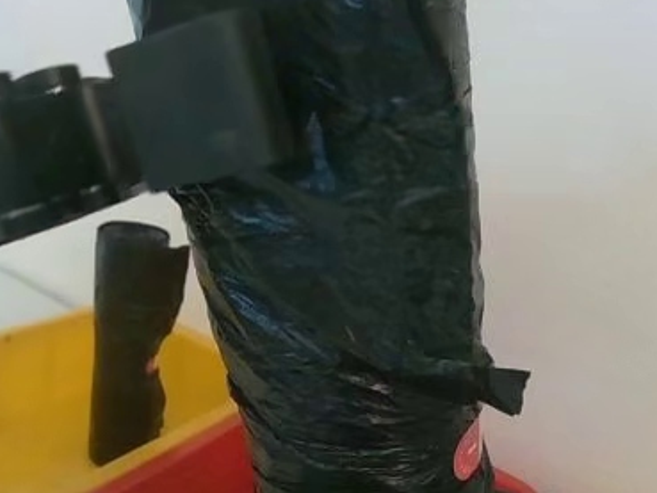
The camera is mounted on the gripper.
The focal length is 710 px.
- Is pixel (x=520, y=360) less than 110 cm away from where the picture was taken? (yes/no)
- yes
